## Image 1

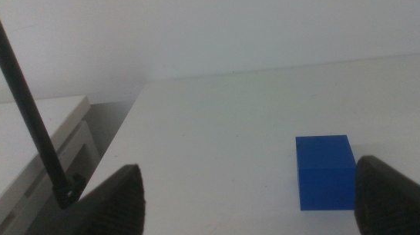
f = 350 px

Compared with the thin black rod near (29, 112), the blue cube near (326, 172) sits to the right in the photo.
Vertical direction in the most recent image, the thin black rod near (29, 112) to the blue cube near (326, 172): down.
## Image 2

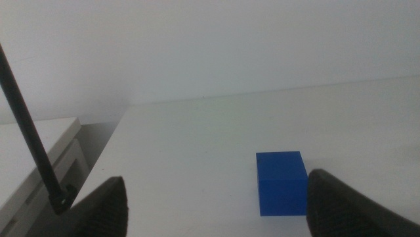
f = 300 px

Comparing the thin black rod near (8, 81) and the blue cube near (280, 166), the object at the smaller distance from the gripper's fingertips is the blue cube.
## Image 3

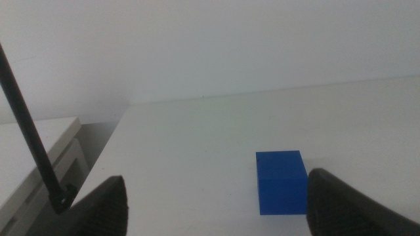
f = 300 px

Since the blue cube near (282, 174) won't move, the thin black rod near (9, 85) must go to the right in the image to meet it.
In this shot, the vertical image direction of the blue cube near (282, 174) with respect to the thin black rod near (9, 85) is down.
